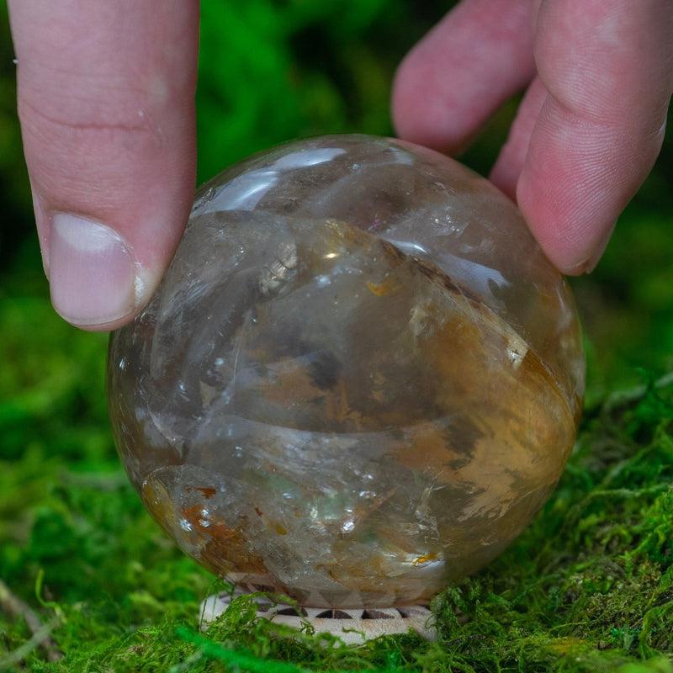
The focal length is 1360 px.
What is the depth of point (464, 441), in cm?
16.1
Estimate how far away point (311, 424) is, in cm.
15.9
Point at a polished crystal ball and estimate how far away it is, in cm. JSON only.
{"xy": [350, 374], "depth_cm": 15.8}
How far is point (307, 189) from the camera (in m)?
0.17
